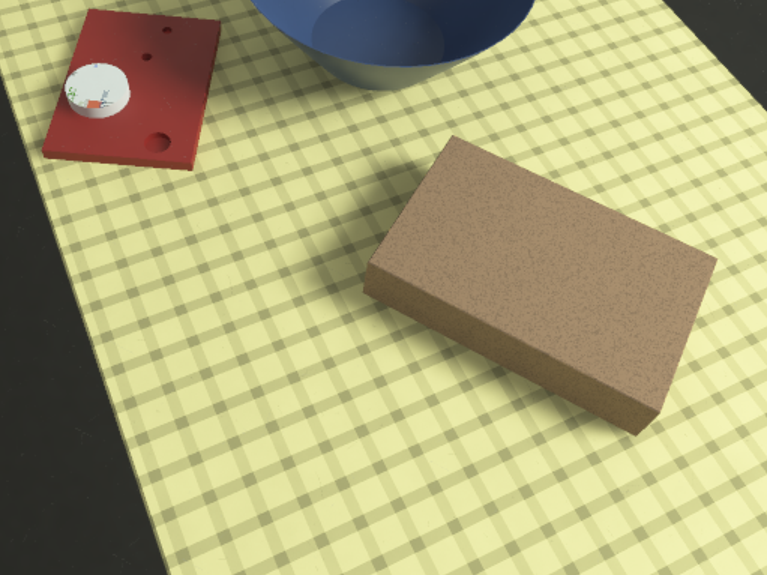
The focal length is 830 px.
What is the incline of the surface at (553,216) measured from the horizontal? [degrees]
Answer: About 0°.
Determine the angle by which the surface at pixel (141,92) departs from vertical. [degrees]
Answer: About 90°.
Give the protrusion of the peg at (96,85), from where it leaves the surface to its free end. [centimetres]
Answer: About 1.2 cm.
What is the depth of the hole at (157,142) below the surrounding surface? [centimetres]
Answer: About 0.6 cm.
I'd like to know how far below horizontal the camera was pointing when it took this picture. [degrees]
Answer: About 60°.
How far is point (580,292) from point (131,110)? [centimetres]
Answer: About 38.3 cm.
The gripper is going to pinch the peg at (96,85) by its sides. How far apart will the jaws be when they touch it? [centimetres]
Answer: About 5.0 cm.
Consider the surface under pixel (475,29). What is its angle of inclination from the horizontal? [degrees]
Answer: About 55°.
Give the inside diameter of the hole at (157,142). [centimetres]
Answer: About 2.1 cm.
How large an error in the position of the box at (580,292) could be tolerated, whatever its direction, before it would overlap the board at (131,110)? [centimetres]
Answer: About 17.1 cm.
